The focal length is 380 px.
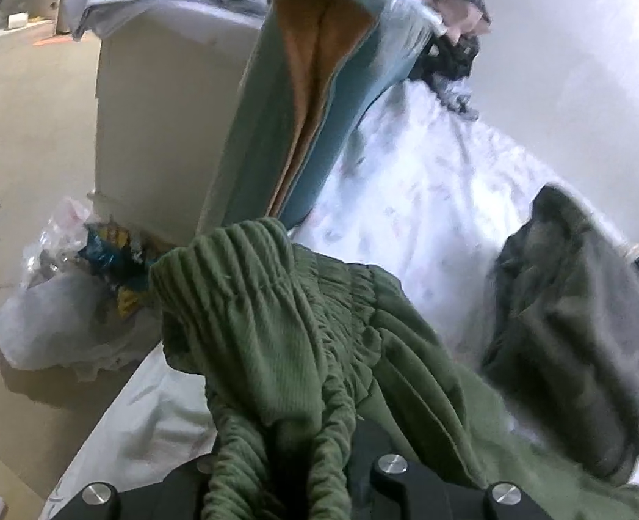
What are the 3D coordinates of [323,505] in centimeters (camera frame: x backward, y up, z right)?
(-6.4, -4.9, 0.1)

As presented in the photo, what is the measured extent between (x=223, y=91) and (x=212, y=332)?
424mm

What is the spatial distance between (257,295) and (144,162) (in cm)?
56.9

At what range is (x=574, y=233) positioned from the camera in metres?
0.296

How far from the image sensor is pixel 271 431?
0.084 m

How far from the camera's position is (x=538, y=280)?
29.6 cm

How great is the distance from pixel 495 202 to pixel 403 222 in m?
0.337

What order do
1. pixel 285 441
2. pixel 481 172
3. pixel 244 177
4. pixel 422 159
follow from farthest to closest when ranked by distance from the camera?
pixel 481 172, pixel 422 159, pixel 244 177, pixel 285 441

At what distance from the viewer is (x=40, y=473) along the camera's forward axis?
0.399 metres

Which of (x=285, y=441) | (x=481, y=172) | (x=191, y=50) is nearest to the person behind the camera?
(x=285, y=441)

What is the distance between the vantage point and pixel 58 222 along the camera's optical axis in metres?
0.657

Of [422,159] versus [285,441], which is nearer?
[285,441]

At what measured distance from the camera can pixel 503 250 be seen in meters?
0.419

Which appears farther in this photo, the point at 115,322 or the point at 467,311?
the point at 115,322

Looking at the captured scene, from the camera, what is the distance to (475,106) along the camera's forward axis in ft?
4.057

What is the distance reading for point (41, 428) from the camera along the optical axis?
0.449 metres

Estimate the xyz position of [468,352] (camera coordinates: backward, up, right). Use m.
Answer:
(-0.310, -0.080, 0.134)

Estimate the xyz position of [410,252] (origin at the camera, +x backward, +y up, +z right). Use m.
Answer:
(-0.345, 0.008, 0.085)

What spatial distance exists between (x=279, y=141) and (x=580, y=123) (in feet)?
4.689

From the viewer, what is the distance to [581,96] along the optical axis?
1.065m

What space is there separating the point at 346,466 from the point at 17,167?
117.6 centimetres

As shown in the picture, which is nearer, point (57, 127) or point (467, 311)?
point (467, 311)

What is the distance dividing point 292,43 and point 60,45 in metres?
2.083
